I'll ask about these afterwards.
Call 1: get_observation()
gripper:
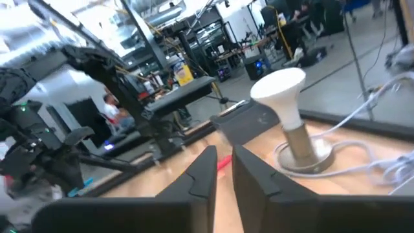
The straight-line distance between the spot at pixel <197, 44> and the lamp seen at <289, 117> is 5.11 meters.
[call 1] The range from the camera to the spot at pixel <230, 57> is 5.41 meters.
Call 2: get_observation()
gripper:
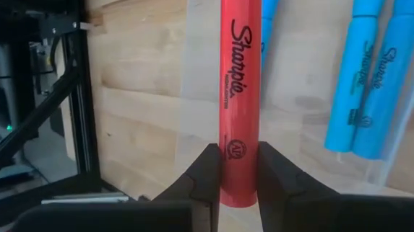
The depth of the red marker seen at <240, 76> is 0.09 meters.
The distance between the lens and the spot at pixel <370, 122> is 0.15 meters.
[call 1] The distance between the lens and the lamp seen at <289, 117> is 0.36 meters.
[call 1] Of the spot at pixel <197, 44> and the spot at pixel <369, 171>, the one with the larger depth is the spot at pixel <197, 44>.
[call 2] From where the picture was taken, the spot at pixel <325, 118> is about 0.19 meters away.
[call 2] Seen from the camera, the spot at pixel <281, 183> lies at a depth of 0.07 meters.
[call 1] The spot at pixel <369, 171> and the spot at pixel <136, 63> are 4.97 meters apart.
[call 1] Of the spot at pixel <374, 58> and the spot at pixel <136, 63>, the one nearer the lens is the spot at pixel <374, 58>.
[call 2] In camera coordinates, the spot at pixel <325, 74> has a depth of 0.18 meters.
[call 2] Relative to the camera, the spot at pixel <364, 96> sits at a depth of 0.16 meters.
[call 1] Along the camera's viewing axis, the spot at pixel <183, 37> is 1.42 meters out.
